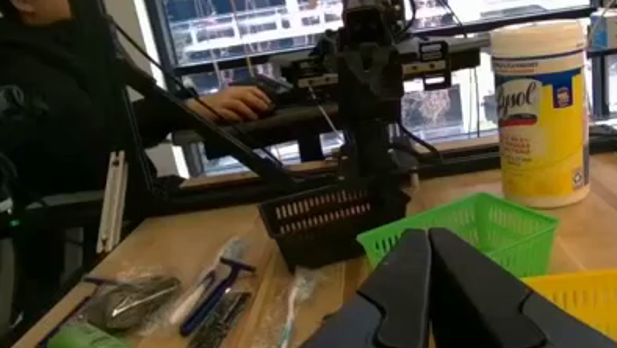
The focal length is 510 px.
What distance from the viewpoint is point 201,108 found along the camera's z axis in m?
0.818

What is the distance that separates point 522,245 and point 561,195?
0.594 ft

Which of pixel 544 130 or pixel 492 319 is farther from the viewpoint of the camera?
pixel 544 130

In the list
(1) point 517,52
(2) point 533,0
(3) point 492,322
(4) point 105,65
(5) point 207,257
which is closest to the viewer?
(3) point 492,322

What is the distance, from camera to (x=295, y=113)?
108.7cm

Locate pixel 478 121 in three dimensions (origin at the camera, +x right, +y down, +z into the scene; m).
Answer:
(1.102, -0.339, 3.173)

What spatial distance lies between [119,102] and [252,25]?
286.4 centimetres

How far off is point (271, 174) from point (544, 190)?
0.396 m

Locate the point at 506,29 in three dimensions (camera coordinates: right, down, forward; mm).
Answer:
(230, -168, 561)

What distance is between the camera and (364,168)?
710mm

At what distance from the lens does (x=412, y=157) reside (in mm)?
745

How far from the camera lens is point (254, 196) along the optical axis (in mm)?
795

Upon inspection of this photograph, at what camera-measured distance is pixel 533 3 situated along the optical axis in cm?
328.7

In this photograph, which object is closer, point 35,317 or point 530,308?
point 530,308

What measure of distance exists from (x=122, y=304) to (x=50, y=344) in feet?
0.229

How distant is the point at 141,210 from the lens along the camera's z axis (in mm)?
808

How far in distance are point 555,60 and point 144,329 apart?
496 millimetres

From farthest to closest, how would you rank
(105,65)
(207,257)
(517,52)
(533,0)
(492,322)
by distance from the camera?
(533,0)
(105,65)
(207,257)
(517,52)
(492,322)

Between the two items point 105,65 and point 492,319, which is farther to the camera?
point 105,65

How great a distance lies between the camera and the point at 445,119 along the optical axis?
320.8cm

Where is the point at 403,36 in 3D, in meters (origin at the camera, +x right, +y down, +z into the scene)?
(0.113, -0.162, 0.591)

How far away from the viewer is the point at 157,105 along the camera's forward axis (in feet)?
2.651

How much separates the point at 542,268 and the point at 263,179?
0.478m
